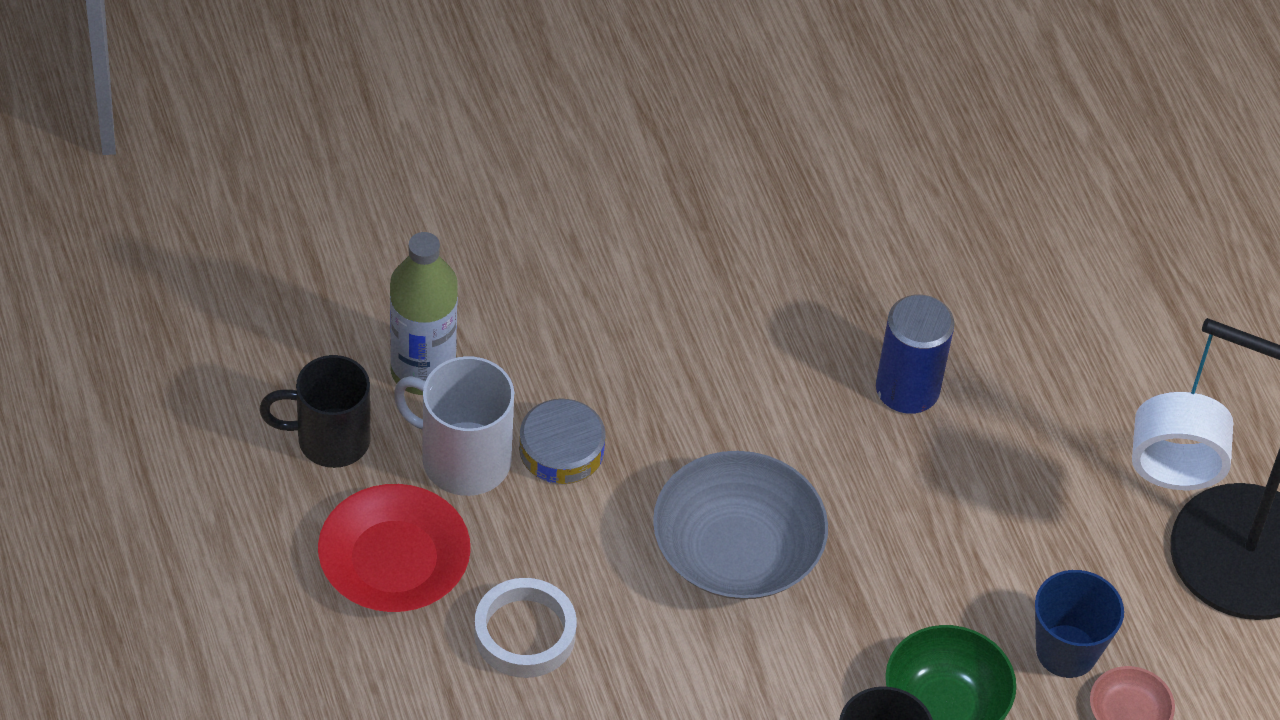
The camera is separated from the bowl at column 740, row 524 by 3.5 meters.
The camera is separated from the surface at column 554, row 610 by 3.4 meters.
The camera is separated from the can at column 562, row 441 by 3.5 meters.
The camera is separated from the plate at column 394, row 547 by 3.5 meters.
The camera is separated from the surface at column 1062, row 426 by 3.6 meters.
